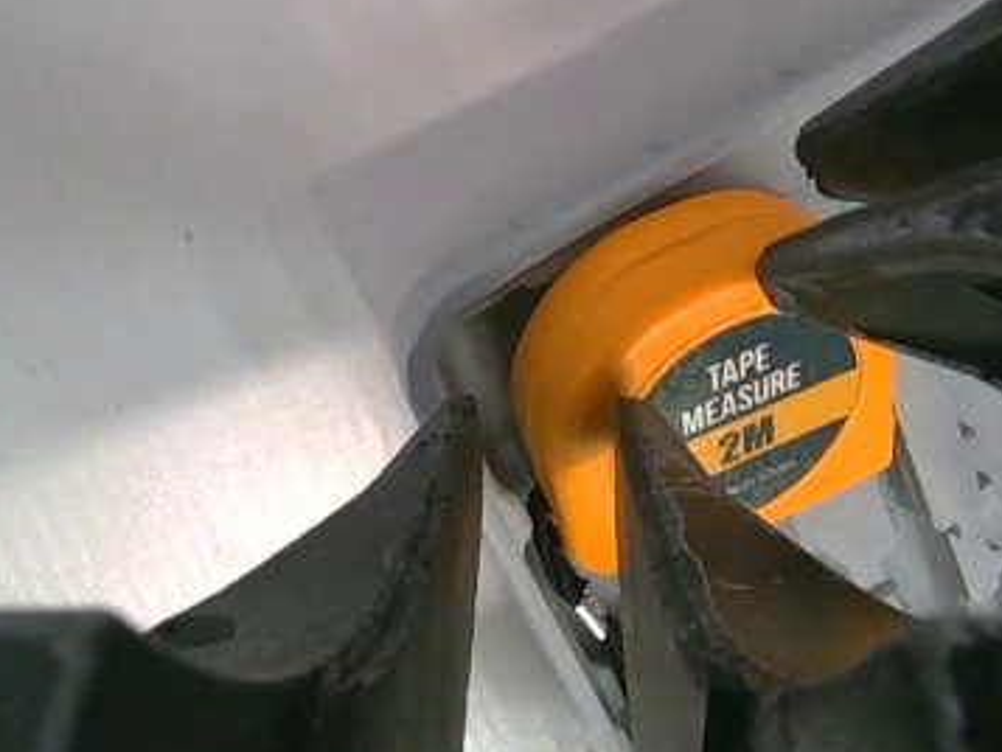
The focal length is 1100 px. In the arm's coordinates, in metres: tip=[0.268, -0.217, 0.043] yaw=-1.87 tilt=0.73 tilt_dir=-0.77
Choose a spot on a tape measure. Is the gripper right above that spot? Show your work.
Tape measure: pixel (660, 318)
Going straight down, the gripper lands at: (518, 405)
Offset right in the picture ≈ 0.018 m
Offset up in the picture ≈ 0.014 m
Picture right, in the arm's axes = (cos(yaw), sin(yaw)) = (cos(-1.87), sin(-1.87)) = (-0.295, -0.956)
Picture up, in the arm's axes = (-sin(yaw), cos(yaw)) = (0.956, -0.295)
Move = offset right · picture right + offset up · picture up = 0.018 · (-0.295, -0.956) + 0.014 · (0.956, -0.295) = (0.008, -0.021) m
Goal = tip + move = (0.268, -0.217) + (0.008, -0.021) = (0.276, -0.238) m
Distance to move = √(0.008² + (-0.021)²) = 0.022 m
Lined up (within 0.02 m)? 0.022 ≥ 0.02, so no
